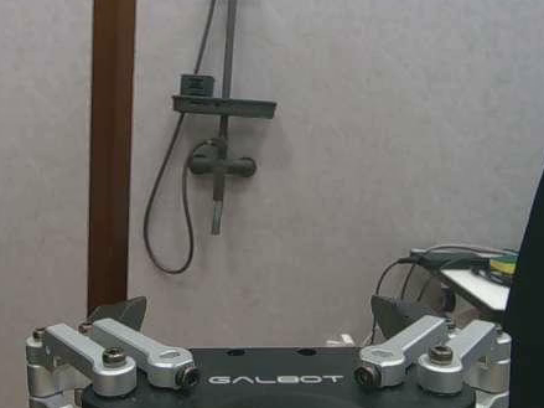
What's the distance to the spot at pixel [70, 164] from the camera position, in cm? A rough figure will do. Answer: Somewhere near 138 centimeters.
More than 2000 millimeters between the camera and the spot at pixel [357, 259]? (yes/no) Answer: No
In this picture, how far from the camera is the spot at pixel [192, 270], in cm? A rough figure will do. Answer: Its depth is about 144 centimeters.
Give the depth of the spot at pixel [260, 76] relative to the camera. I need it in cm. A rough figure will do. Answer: Somewhere near 138 centimeters.
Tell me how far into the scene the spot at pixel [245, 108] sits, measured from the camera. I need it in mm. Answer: That's 1263 millimeters.
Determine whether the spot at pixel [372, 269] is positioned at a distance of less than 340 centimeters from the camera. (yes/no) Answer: Yes
